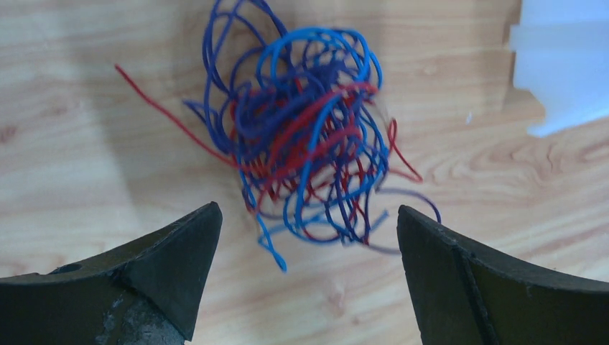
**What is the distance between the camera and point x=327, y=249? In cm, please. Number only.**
20.9

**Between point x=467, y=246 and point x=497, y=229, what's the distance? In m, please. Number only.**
0.199

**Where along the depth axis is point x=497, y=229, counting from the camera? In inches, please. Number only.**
10.2

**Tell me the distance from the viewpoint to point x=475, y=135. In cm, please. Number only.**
21.4

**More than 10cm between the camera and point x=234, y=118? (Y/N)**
Y

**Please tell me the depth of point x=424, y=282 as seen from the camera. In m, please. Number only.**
0.113

